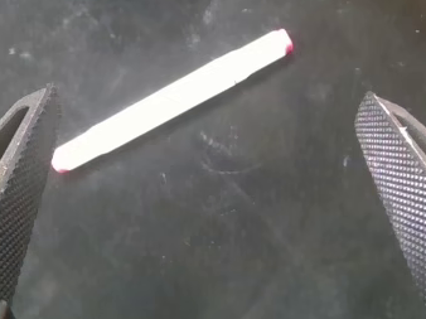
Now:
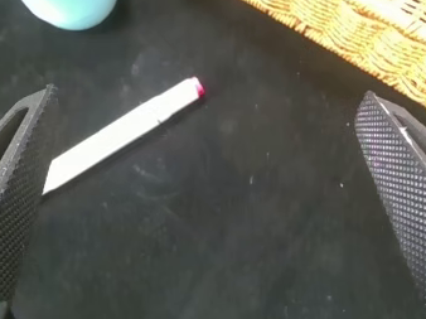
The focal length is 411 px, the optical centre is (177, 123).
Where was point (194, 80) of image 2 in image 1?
[282, 32]
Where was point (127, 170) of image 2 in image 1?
[193, 137]
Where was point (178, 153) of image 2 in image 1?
[254, 121]
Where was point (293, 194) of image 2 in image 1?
hidden
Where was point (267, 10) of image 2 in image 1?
out of view
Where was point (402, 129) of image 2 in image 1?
on the gripper
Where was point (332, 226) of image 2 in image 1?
out of view
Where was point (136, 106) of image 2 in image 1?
[207, 61]
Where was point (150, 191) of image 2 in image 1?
[218, 164]
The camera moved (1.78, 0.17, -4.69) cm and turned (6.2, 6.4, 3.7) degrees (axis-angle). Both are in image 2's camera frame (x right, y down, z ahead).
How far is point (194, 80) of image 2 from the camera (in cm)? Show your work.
Same point in image 1: (282, 32)
Lens distortion: small
Corrected for the turn = (282, 32) rotated by (-6.2, -6.4, -3.7) degrees = (228, 74)
Shift in x = 228 - 194 = 34 px
Pixels from centre = 228 - 177 = 51 px
Depth = (focal length × move right - pixels from centre × move ahead) / shift = (411 × 1.78 - 51 × (-4.69)) / 34 = (731.58 - (-239.19)) / 34 = 970.77 / 34 = 28.6 cm
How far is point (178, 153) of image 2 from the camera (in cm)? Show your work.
Same point in image 1: (254, 121)
Lens distortion: small
Corrected for the turn = (254, 121) rotated by (-6.2, -6.4, -3.7) degrees = (209, 162)
Shift in x = 209 - 178 = 31 px
Pixels from centre = 209 - 177 = 32 px
Depth = (focal length × move right - pixels from centre × move ahead) / shift = (411 × 1.78 - 32 × (-4.69)) / 31 = (731.58 - (-150.08)) / 31 = 881.66 / 31 = 28.4 cm
